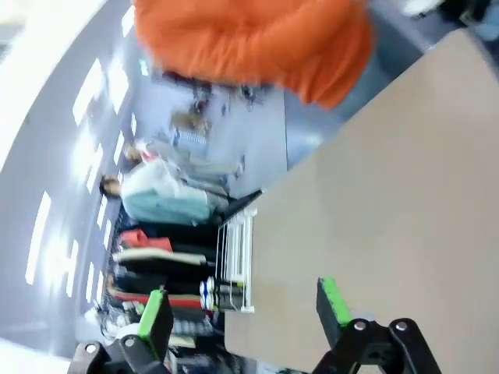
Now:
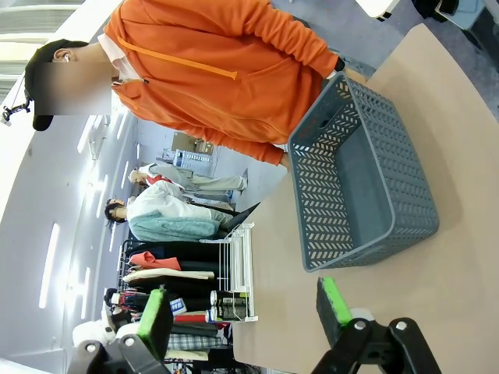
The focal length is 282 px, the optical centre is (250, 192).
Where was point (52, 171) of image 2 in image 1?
[48, 143]
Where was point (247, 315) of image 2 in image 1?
[243, 305]
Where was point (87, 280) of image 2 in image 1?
[75, 255]
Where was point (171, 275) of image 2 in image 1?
[163, 257]
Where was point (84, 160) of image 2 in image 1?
[81, 132]
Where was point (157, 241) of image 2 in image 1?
[150, 220]
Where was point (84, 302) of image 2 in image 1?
[71, 279]
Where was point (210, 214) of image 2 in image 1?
[206, 198]
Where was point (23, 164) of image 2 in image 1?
[19, 134]
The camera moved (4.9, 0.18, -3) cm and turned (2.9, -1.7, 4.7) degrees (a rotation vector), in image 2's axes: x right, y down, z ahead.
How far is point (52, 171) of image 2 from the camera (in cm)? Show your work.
Same point in image 1: (48, 143)
Lens distortion: too large to triangulate
Depth by eye ≈ 291.7 cm
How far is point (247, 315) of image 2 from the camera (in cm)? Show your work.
Same point in image 1: (243, 305)
Lens distortion: too large to triangulate
Depth by eye ≈ 101.7 cm
